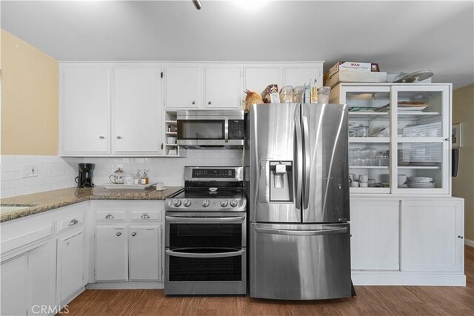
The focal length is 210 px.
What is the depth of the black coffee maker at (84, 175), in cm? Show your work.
Edge pixels: (84, 163), (84, 187)
Physical size ≈ 29.9 cm
Apparent size = 187 − 163 = 24 px
Distance from the camera = focal length × physical size / apparent size = 210 × 29.9 / 24 = 261.6 cm
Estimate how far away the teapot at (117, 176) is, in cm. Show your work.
Edge pixels: (119, 167), (119, 184)
Physical size ≈ 21.6 cm
Apparent size = 184 − 167 = 17 px
Distance from the camera = focal length × physical size / apparent size = 210 × 21.6 / 17 = 266.8 cm
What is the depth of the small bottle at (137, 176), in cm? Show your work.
Edge pixels: (138, 169), (137, 184)
Physical size ≈ 19.3 cm
Apparent size = √((138 − 137)² + (184 − 169)²) = 15 px
Distance from the camera = focal length × physical size / apparent size = 210 × 19.3 / 15 = 270.2 cm
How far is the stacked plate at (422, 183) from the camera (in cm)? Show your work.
Edge pixels: (406, 183), (435, 183)
Physical size ≈ 30.8 cm
Apparent size = 435 − 406 = 29 px
Distance from the camera = focal length × physical size / apparent size = 210 × 30.8 / 29 = 223.0 cm
